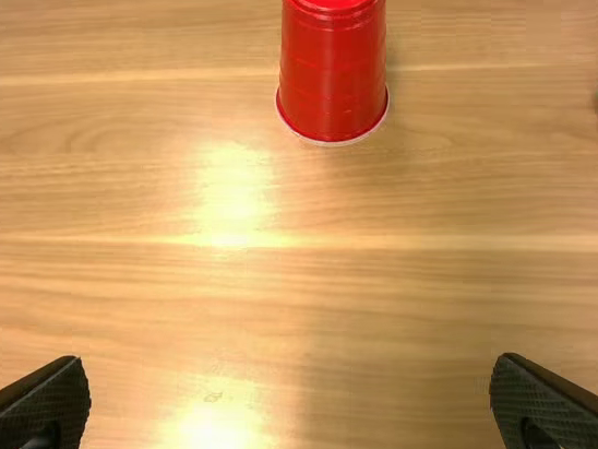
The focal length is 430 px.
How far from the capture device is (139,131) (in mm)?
367

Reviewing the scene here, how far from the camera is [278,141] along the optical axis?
356 mm

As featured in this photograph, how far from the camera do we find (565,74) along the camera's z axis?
0.368 m

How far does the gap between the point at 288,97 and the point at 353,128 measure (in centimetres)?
5.6

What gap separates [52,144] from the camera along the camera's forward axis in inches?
14.41

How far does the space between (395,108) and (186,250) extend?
0.208 metres

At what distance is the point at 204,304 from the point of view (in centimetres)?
30.3

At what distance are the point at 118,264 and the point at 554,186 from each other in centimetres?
33.6

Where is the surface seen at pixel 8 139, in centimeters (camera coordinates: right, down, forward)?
(-26.0, -7.6, 37.1)

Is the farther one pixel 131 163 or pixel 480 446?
pixel 131 163

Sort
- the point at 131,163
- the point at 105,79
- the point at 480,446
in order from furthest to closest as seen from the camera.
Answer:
the point at 105,79, the point at 131,163, the point at 480,446

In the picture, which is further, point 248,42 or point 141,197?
point 248,42

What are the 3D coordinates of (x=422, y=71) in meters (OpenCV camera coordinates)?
(0.108, -0.133, 0.378)

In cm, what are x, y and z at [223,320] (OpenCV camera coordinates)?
(-5.4, 6.8, 29.8)

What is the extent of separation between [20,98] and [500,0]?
458mm

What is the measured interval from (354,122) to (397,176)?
54 millimetres

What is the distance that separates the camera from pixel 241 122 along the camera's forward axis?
1.199 feet

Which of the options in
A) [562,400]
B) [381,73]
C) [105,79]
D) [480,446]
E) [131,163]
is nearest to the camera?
[562,400]

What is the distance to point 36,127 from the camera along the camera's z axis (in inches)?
14.75

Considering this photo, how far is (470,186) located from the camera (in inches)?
13.03

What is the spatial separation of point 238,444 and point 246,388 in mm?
34

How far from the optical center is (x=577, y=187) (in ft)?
1.070

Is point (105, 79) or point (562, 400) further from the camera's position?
point (105, 79)
